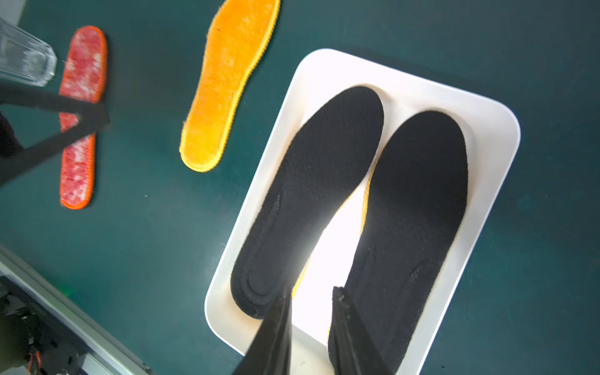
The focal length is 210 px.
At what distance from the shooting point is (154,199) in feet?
0.89

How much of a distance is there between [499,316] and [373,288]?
4.41 inches

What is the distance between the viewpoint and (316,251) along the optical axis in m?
0.22

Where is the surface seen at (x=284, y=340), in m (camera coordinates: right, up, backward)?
(-0.006, -0.050, -0.072)

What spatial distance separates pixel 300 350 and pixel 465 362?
0.15 m

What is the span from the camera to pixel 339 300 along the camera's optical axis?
84mm

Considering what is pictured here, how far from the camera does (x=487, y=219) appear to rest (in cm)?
19.2

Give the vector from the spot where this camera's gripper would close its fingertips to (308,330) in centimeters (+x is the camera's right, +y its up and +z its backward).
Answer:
(0.1, -8.9, -12.1)

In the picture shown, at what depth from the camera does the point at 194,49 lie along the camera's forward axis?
0.27 m

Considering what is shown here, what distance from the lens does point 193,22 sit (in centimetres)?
27.6

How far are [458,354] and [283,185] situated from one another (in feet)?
0.70

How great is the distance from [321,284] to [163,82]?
0.31m

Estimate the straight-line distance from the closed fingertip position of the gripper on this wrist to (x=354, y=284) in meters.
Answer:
0.11

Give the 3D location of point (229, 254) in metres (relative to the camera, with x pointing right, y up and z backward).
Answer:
(-0.074, -0.067, -0.212)

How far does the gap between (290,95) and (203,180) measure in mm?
145

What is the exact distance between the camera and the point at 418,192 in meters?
0.18

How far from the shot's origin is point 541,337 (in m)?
0.18

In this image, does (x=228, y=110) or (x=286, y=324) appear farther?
(x=228, y=110)

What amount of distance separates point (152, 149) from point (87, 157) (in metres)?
0.11

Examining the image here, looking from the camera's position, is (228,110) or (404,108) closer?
(404,108)

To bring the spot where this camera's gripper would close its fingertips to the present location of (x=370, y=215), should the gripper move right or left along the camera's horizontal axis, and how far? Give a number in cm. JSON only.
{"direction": "right", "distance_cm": 5.6}

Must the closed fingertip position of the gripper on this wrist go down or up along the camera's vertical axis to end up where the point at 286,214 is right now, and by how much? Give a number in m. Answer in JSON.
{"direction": "up", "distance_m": 0.023}

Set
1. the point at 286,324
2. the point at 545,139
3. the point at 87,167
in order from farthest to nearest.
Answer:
the point at 87,167 > the point at 545,139 > the point at 286,324

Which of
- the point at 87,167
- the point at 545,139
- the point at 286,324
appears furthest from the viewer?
the point at 87,167

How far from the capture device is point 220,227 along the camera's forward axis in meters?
0.25

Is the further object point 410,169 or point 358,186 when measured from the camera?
point 358,186

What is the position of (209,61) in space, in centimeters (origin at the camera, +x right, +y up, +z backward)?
(-11.4, 13.9, -25.6)
